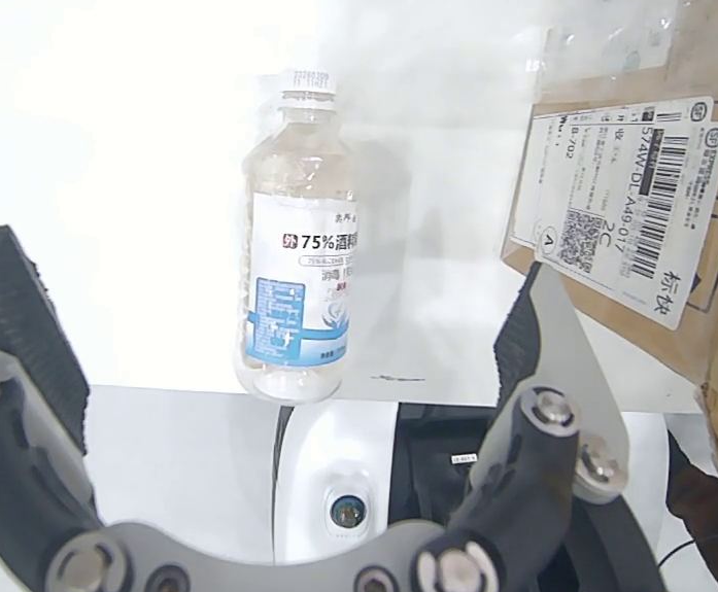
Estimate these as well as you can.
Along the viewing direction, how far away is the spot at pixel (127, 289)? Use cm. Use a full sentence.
The camera is separated from the spot at pixel (127, 289) by 30 cm.
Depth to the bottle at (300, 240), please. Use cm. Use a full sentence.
The camera's distance to the bottle at (300, 240) comes out to 24 cm.
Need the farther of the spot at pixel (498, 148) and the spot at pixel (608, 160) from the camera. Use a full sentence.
For the spot at pixel (498, 148) versus the spot at pixel (608, 160), the deeper object is the spot at pixel (498, 148).
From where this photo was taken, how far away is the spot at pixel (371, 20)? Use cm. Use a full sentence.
From the viewpoint of this photo, the spot at pixel (371, 20) is 27 cm away.
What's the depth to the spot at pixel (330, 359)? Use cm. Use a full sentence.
The photo places the spot at pixel (330, 359) at a depth of 27 cm.
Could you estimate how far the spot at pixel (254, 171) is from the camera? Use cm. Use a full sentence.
Relative to the camera, the spot at pixel (254, 171) sits at a depth of 25 cm.
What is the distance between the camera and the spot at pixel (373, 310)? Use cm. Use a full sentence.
The spot at pixel (373, 310) has a depth from the camera of 33 cm.
